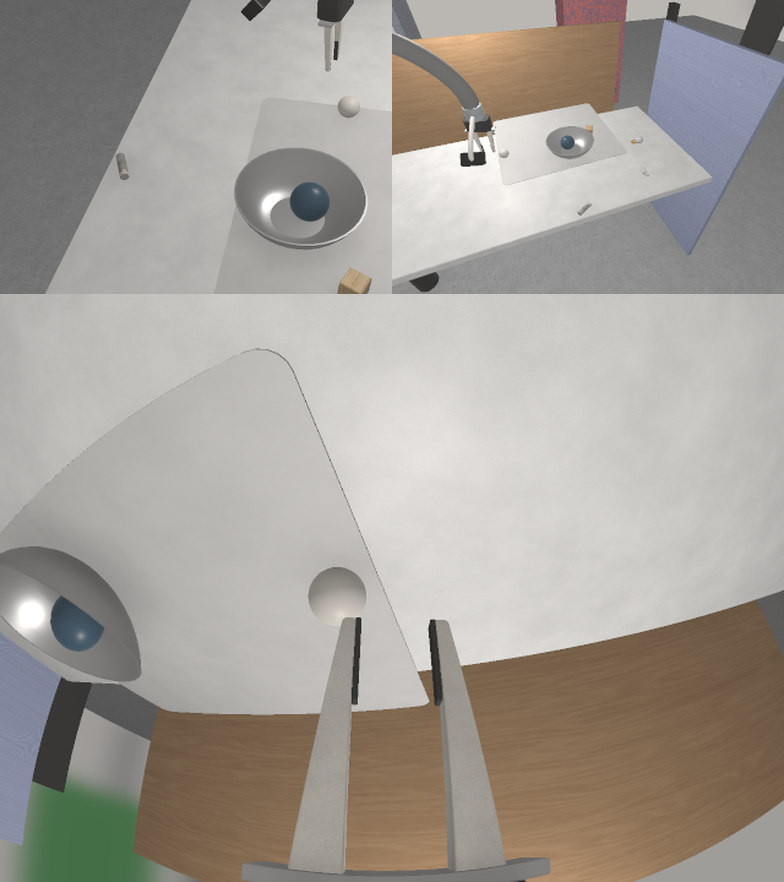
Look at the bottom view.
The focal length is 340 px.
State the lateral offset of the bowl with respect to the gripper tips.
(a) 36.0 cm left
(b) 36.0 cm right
a
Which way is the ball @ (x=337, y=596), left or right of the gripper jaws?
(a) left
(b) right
a
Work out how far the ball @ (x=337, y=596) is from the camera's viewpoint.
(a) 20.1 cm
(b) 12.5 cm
a
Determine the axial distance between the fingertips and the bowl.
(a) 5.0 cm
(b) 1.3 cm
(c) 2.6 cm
a
